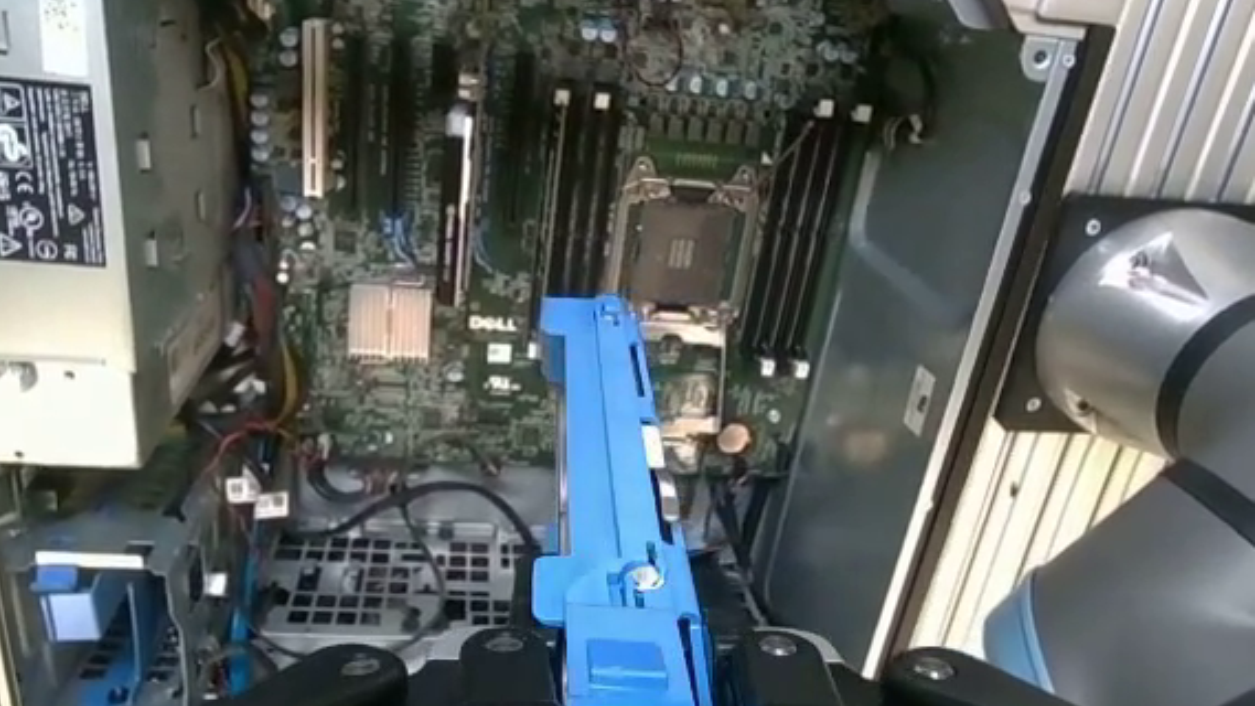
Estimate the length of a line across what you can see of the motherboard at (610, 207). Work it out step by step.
Real size ≈ 30.1 cm
Edge pixels: (273, 197), (833, 215)
Size in pixels = √((833 - 273)² + (215 - 197)²) = 560 px
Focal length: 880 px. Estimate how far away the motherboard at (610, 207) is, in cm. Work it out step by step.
Distance from the camera = focal length · real size / size in pixels = 880 · 30.1 / 560 = 47.3 cm
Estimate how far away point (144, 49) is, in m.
0.32
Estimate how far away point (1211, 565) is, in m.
0.41
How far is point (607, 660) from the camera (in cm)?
12.4
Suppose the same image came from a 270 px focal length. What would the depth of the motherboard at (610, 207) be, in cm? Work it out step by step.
Distance from the camera = focal length · real size / size in pixels = 270 · 30.1 / 560 = 14.5 cm
